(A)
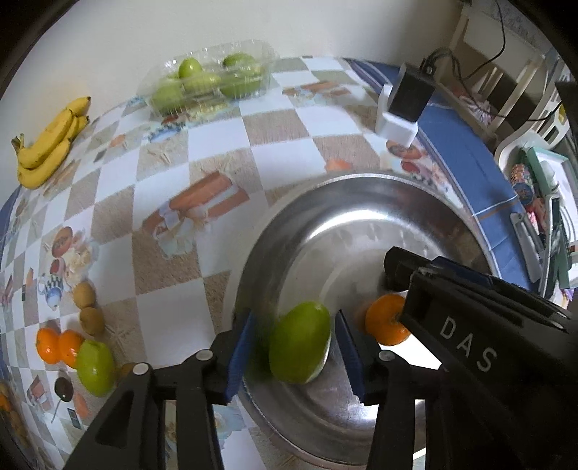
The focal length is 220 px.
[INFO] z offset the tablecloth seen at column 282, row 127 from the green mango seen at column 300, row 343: 11.0 cm.
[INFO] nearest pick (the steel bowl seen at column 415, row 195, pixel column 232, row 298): Pixel column 232, row 298.
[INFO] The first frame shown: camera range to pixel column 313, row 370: 11.5 cm.
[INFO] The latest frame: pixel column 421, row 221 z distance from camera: 18.3 cm.
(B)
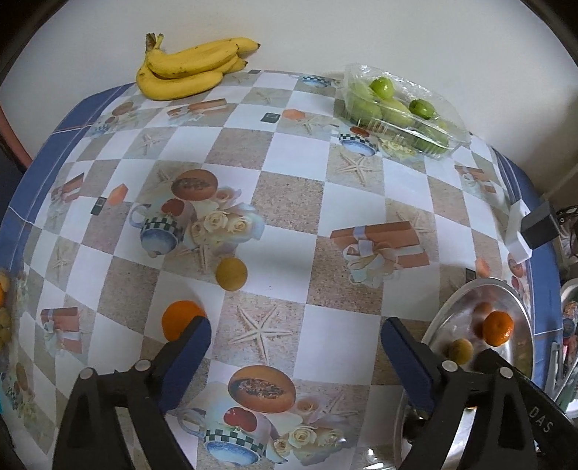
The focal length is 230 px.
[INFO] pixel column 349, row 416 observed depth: 13.7 cm.
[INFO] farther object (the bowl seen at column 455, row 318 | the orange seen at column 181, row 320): The bowl.
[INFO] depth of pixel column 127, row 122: 27.3 cm.
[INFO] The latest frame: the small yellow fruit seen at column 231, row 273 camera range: 16.5 cm.
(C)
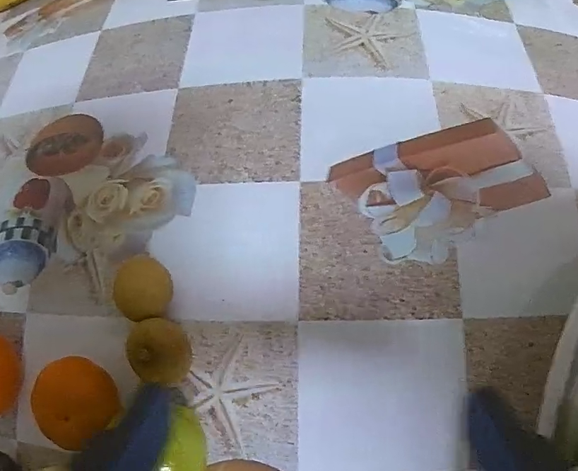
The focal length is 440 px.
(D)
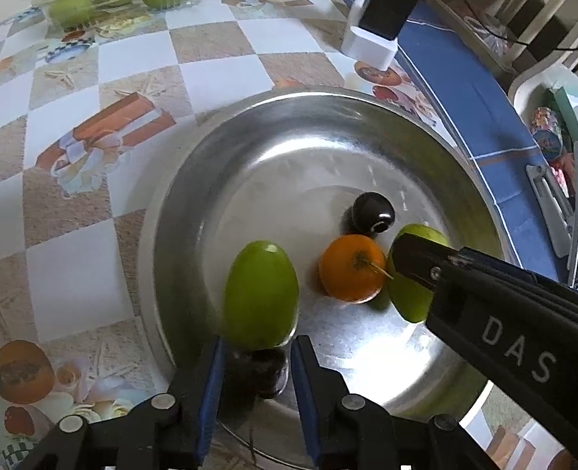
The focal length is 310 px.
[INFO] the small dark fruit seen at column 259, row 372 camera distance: 13.5 cm.
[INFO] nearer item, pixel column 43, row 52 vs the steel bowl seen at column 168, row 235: The steel bowl seen at column 168, row 235.
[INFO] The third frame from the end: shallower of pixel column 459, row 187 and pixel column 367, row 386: Pixel column 367, row 386.
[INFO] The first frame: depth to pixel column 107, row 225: 17.2 cm.
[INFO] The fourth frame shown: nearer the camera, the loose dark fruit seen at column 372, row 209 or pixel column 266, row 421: Pixel column 266, row 421.
